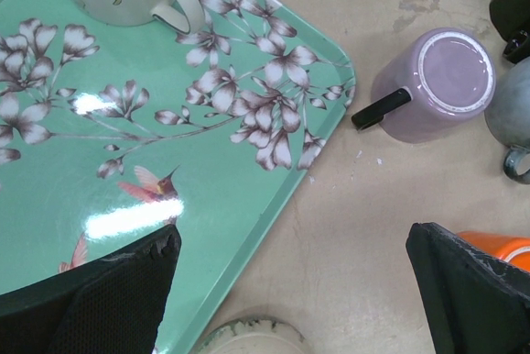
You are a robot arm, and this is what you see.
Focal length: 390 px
Is the mug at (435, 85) narrow enough relative to a 0.03 m gripper opening? Answer: nope
Would moving the mug left or right bring it to the horizontal centre of the image? Answer: left
